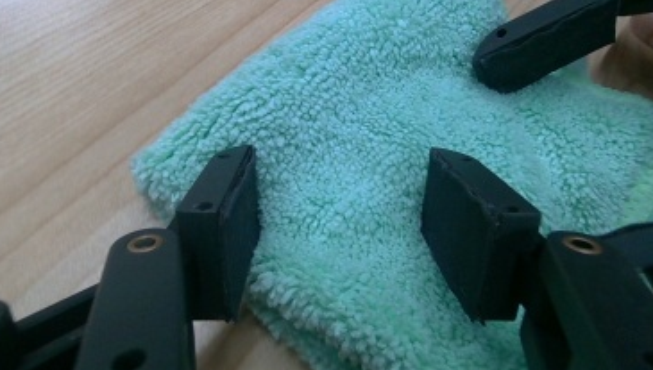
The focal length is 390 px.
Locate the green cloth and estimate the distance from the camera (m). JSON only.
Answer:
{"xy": [403, 149], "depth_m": 0.108}

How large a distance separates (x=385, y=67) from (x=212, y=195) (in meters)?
0.068

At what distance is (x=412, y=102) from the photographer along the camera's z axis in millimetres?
115

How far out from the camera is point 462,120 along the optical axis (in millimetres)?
116

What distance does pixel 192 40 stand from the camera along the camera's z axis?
0.447ft

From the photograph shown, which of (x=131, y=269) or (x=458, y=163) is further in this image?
(x=458, y=163)

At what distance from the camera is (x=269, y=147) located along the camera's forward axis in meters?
0.099

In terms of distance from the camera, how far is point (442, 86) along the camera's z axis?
0.401 ft

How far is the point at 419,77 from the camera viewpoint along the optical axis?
0.121 m

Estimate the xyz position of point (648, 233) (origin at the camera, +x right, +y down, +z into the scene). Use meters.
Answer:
(0.073, 0.011, 0.090)

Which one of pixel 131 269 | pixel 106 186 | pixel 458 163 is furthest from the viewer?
pixel 106 186

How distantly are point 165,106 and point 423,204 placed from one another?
0.086m

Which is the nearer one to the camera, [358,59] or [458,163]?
[458,163]

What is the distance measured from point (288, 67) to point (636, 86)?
14.6 cm

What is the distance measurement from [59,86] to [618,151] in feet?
0.576

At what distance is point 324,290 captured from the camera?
85 mm

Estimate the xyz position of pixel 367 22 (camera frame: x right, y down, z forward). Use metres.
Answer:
(0.012, -0.048, 0.114)

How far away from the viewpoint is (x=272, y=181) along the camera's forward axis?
0.098 m
